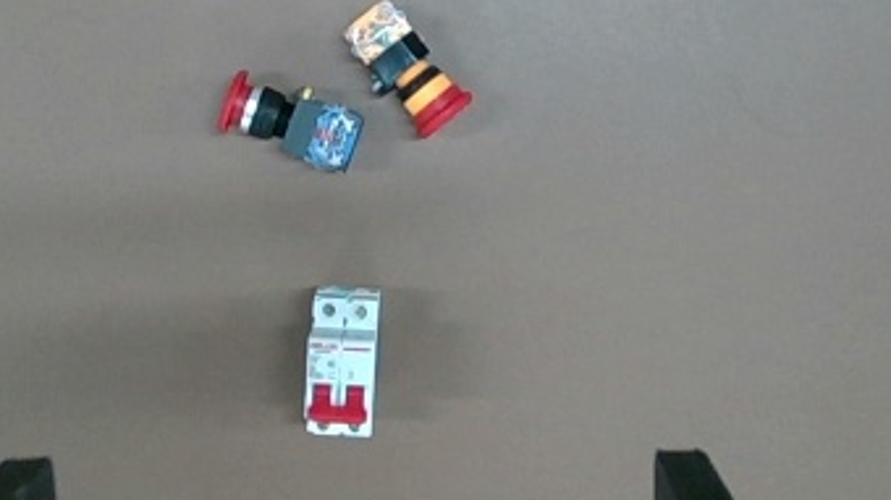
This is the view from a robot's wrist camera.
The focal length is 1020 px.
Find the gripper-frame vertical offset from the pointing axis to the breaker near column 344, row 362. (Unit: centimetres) down by 12.0cm
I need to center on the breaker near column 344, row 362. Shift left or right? left
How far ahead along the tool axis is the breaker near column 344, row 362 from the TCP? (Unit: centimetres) 36.0cm
